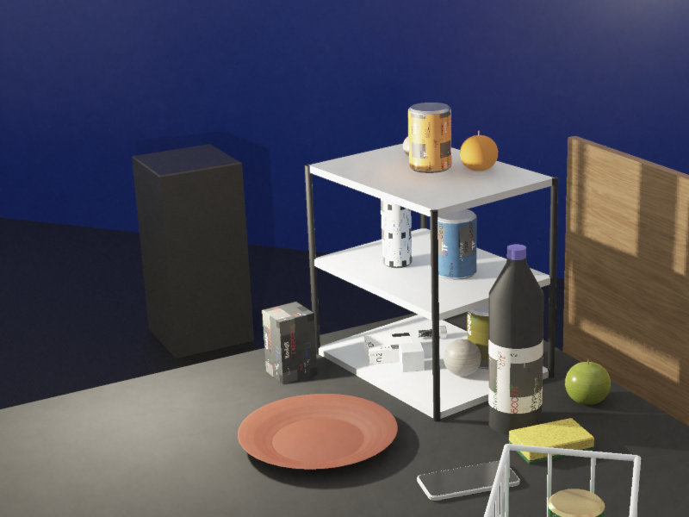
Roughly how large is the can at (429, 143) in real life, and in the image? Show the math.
Real span ≈ 12.1 cm
Endpoints: (429, 102), (429, 172)
Span in the image = 172 - 102 = 70 px
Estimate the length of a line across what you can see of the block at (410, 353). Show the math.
Real span ≈ 5.0 cm
Endpoints: (410, 343), (412, 371)
Span in the image = √((412 - 410)² + (371 - 343)²) = 28 px
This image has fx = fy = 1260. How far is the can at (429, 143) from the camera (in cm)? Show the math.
Depth = focal length × real span / span in the image = 1260 × 12.1 / 70 = 217.8 cm
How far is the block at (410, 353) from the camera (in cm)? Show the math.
Depth = focal length × real span / span in the image = 1260 × 5.0 / 28 = 225.0 cm
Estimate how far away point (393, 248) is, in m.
2.26
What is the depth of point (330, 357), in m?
2.37
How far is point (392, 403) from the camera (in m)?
2.19
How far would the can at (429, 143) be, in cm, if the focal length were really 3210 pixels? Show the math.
Depth = focal length × real span / span in the image = 3210 × 12.1 / 70 = 554.9 cm
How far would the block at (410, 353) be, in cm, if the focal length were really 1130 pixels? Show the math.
Depth = focal length × real span / span in the image = 1130 × 5.0 / 28 = 201.8 cm
